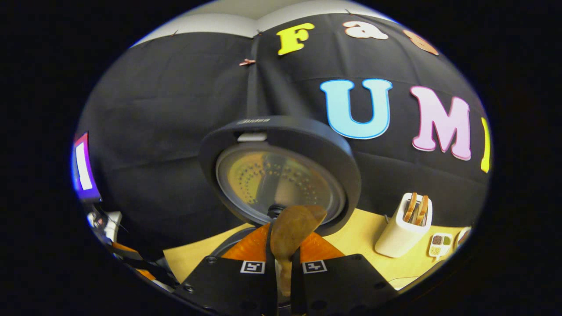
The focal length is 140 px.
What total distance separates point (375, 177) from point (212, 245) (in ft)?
2.52

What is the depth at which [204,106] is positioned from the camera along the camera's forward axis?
0.76 metres

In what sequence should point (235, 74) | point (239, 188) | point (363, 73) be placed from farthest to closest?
point (235, 74), point (363, 73), point (239, 188)

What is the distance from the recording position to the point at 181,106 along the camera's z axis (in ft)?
2.12

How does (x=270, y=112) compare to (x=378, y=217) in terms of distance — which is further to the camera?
(x=270, y=112)

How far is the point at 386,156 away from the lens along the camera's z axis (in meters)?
0.51

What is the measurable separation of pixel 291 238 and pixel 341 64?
2.493ft

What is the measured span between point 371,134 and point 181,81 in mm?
1108

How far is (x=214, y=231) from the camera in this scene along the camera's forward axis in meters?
1.02

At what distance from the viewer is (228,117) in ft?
2.71

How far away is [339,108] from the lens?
0.56 meters

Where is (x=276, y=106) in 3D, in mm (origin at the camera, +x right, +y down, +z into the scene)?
(-27, -327, 688)

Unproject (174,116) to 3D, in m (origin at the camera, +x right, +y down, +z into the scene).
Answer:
(-0.650, -0.308, 0.631)

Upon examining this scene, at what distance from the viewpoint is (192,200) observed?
839 mm

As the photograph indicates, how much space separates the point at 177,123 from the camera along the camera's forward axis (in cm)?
65.9

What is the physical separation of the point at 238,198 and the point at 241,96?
0.73m

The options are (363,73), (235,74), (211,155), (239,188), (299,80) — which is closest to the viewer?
(211,155)

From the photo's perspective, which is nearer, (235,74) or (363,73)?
(363,73)

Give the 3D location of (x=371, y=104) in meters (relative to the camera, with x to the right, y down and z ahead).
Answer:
(0.399, -0.288, 0.481)

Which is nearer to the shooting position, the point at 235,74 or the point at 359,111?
the point at 359,111

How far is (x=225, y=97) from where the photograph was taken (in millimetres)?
791

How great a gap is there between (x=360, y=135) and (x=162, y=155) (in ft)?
3.56

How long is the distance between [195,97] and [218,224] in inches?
45.73
